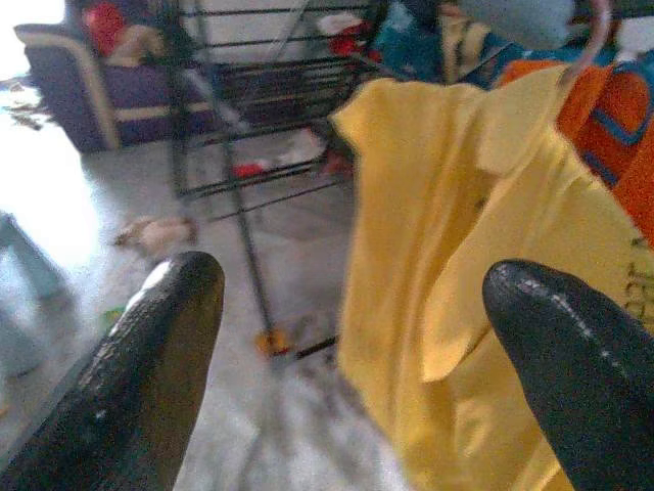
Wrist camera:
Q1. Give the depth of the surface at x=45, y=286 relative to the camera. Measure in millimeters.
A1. approximately 1073 mm

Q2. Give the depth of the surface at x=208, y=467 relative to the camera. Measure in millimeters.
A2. approximately 804 mm

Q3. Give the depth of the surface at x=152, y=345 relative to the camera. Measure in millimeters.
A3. approximately 65 mm

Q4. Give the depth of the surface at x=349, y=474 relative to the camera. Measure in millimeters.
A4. approximately 820 mm

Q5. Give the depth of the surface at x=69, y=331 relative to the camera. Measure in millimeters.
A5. approximately 1002 mm

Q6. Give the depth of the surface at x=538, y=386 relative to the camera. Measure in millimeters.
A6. approximately 82 mm

